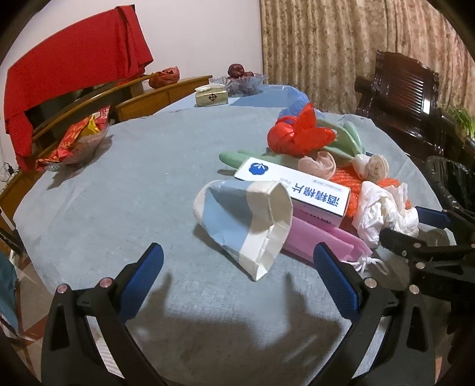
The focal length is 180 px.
Measured across, the crushed blue-and-white paper cup comes to 77 millimeters.
In the depth comparison of the fruit bowl and the grey-blue tablecloth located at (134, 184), the closer one is the grey-blue tablecloth.
Measured from the camera, the farther of the crushed blue-and-white paper cup and the tissue box is the tissue box.
The scene depth at the red bag is 187 millimeters.
